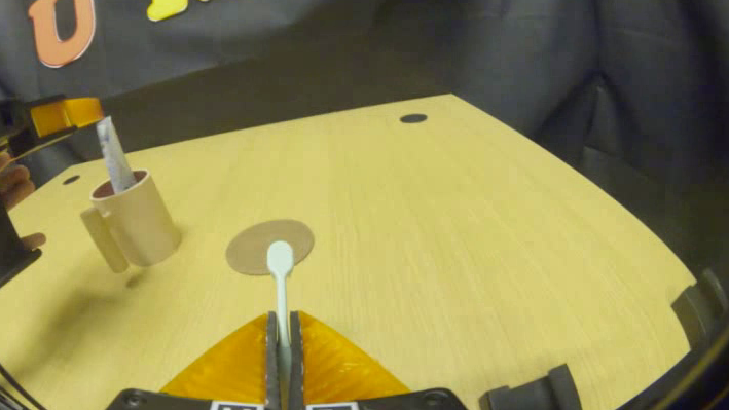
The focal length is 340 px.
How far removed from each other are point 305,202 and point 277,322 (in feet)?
0.860

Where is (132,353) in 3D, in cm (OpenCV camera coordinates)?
(-17.2, 14.4, 18.9)

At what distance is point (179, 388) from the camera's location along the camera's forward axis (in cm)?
7.9

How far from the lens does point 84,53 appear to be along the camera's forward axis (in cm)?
56.2

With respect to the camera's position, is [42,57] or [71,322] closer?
[71,322]

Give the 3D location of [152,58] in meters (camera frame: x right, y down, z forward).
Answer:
(-0.495, -0.399, 0.597)

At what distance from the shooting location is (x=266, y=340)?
0.401 ft

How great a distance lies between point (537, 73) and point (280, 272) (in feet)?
2.477

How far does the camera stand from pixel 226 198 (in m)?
0.424

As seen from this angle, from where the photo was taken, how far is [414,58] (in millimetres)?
646

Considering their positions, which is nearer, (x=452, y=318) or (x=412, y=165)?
(x=452, y=318)

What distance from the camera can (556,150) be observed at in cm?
74.8

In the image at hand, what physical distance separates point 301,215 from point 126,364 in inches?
9.99

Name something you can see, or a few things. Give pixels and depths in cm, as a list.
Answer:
- wooden desktop (452, 230): 30.7 cm
- round brown coaster (250, 249): 31.6 cm
- tube (114, 154): 24.5 cm
- cup (139, 220): 26.7 cm

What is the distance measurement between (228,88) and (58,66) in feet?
2.007

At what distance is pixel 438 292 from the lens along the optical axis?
24.2 cm

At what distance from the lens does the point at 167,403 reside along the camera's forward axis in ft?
0.209

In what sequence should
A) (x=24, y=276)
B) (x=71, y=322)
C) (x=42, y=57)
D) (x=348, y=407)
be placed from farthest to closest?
(x=42, y=57) → (x=24, y=276) → (x=71, y=322) → (x=348, y=407)
